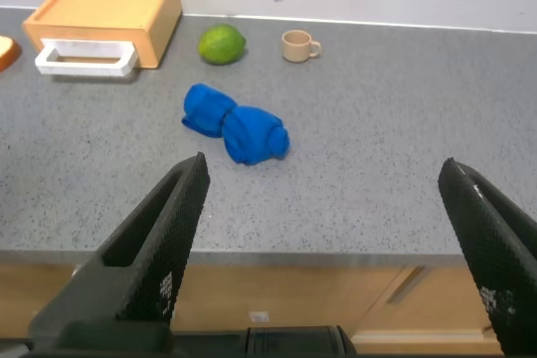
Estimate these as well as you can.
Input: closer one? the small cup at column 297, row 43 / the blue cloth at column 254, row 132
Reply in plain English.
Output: In the comparison between the small cup at column 297, row 43 and the blue cloth at column 254, row 132, the closer to the camera is the blue cloth.
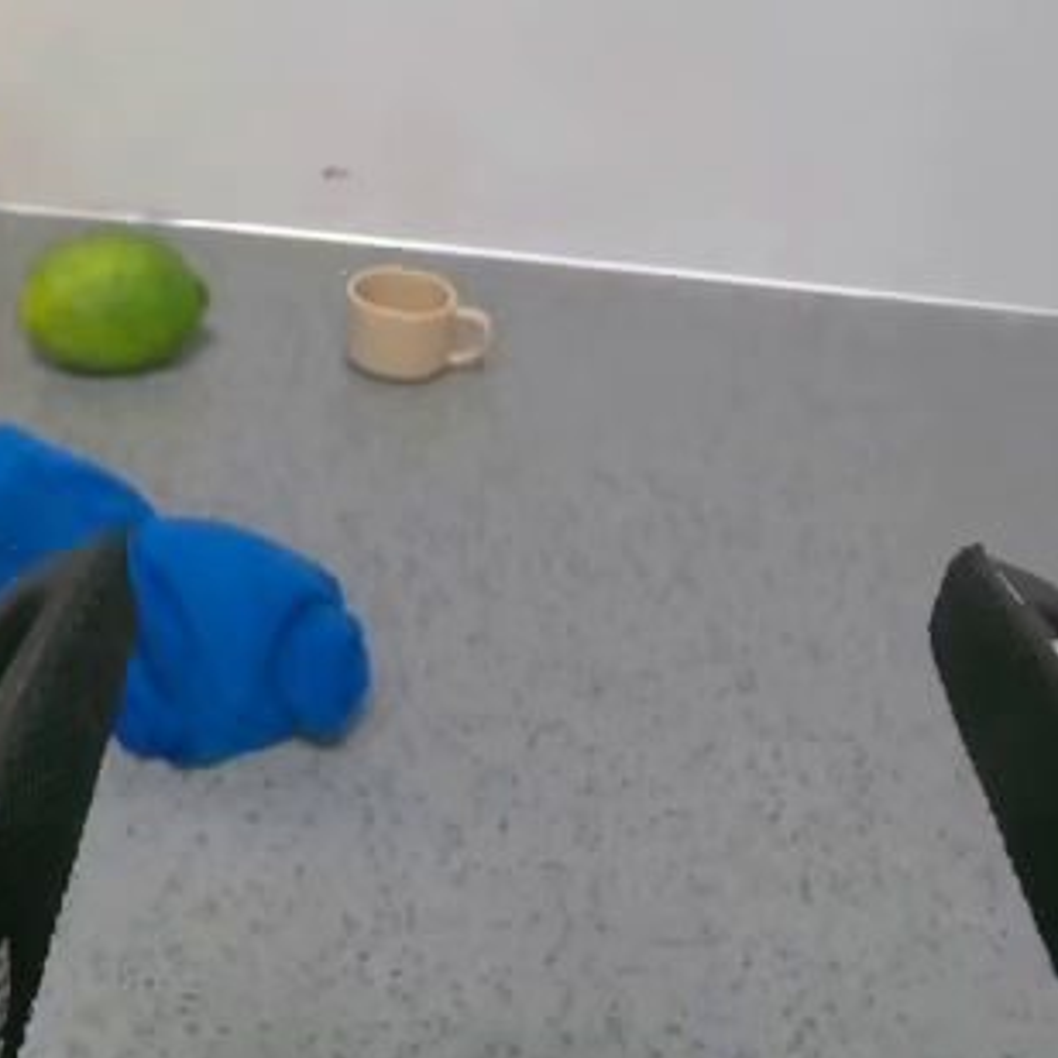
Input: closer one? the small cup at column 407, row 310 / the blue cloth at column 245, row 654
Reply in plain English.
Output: In the comparison between the small cup at column 407, row 310 and the blue cloth at column 245, row 654, the closer to the camera is the blue cloth.
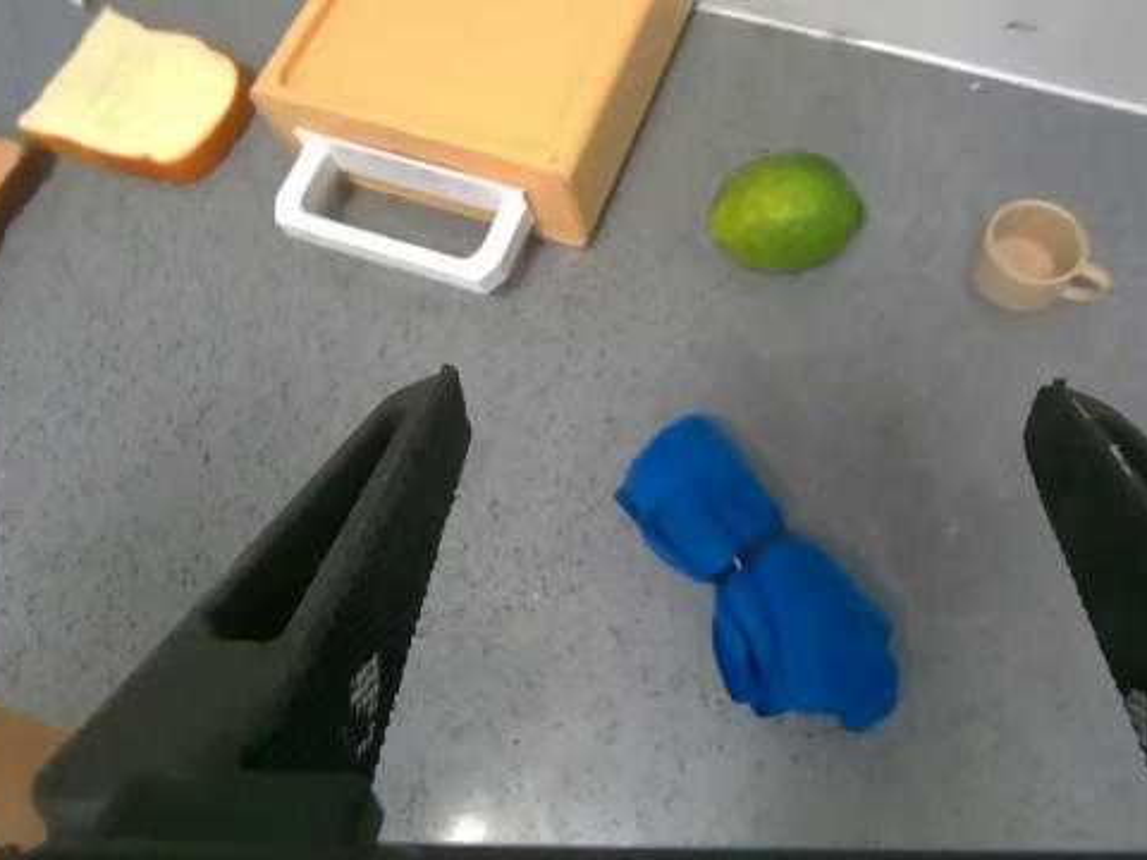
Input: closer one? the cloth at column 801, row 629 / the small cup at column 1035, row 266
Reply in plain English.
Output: In the comparison between the cloth at column 801, row 629 and the small cup at column 1035, row 266, the closer to the camera is the cloth.
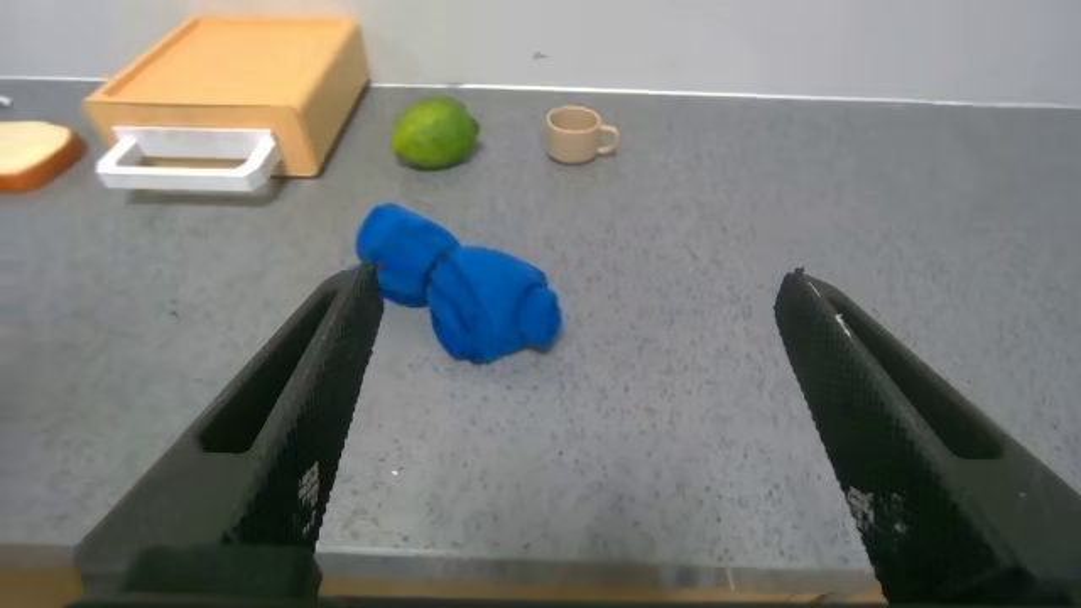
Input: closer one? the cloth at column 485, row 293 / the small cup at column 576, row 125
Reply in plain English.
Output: In the comparison between the cloth at column 485, row 293 and the small cup at column 576, row 125, the closer to the camera is the cloth.
